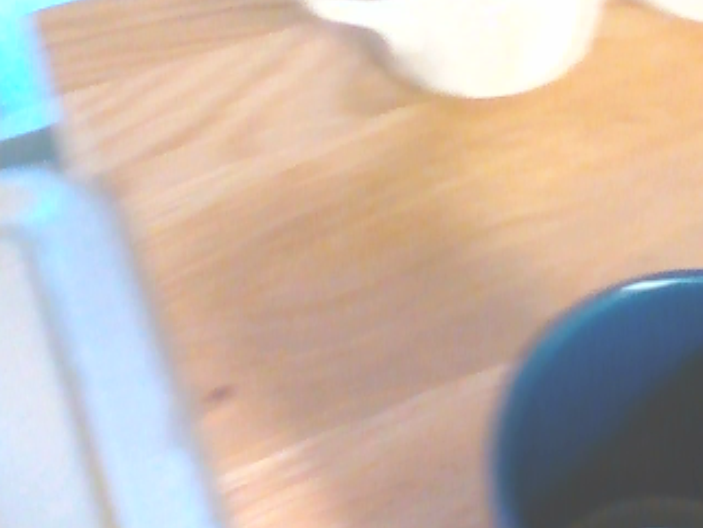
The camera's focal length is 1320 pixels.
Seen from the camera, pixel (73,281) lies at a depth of 0.377 m.
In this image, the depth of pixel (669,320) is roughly 0.259 m.
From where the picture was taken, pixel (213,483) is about 0.338 m away.
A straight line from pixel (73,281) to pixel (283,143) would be 0.075 m long.
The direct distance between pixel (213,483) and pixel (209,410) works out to 0.021 m.
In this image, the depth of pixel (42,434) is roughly 0.349 m.
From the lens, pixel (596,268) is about 0.371 m away.
